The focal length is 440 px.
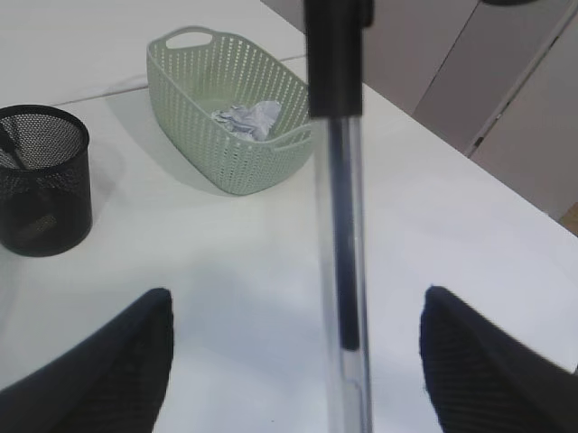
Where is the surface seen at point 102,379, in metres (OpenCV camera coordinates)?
(-0.032, 0.031, 0.077)

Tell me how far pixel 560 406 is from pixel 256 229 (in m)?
0.42

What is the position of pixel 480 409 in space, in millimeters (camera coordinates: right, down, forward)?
(38, 41, 88)

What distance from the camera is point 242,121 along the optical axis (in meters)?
0.51

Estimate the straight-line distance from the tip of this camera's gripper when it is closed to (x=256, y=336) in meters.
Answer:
0.29

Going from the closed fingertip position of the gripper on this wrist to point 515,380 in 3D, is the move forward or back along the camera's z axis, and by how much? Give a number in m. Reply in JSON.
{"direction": "back", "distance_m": 0.044}

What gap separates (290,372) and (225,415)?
65mm

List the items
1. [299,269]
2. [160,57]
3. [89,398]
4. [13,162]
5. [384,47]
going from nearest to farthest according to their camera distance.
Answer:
[89,398] → [13,162] → [299,269] → [160,57] → [384,47]

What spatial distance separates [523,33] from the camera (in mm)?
1442

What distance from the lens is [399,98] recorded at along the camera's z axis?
1.92 m

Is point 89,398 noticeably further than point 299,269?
No

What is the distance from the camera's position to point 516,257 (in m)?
0.57

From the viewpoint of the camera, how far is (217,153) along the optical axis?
46.8cm

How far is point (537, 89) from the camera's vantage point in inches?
58.44

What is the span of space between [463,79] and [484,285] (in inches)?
52.93

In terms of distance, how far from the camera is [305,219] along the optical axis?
0.51 m

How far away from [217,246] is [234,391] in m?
0.15

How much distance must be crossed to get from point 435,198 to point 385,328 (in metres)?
0.24

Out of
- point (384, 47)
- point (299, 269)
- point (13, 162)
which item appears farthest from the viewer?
point (384, 47)

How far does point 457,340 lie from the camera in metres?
0.10

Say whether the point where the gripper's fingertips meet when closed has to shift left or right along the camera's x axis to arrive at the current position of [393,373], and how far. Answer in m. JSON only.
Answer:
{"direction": "right", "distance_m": 0.092}

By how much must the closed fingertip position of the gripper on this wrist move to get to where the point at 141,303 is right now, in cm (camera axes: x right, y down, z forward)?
(-3.7, -0.8, -1.6)

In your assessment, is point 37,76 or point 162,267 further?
point 37,76

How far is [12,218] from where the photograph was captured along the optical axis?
359 millimetres

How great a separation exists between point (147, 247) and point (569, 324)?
47.0 cm

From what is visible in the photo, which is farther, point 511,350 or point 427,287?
point 427,287

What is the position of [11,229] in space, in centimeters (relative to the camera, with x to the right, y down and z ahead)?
(-22.8, 2.3, 36.8)
